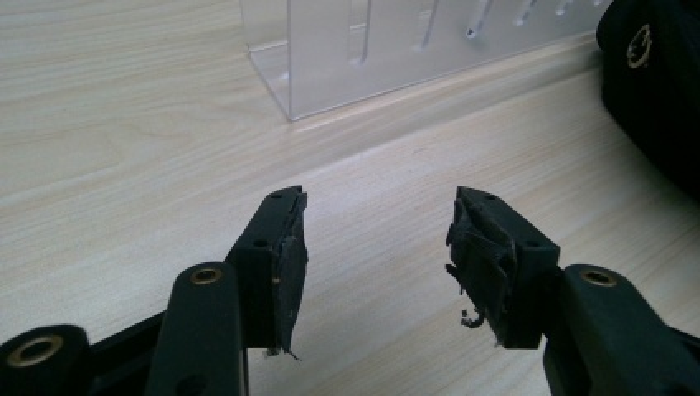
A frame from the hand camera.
The z-distance from the camera to the brass eyelet at [639, 56] is 21cm.
Judging by eye, the spot at [198, 89] is 21cm from the camera.
The distance of the spot at [400, 261] from the brass eyelet at [639, 56] is about 19cm.
The estimated depth of the spot at [400, 261] from the camera is 16cm.
The spot at [436, 367] and the spot at [634, 367] are 10cm apart.
From the camera's viewpoint, the farther of the spot at [436, 367] and the spot at [634, 367] is the spot at [436, 367].
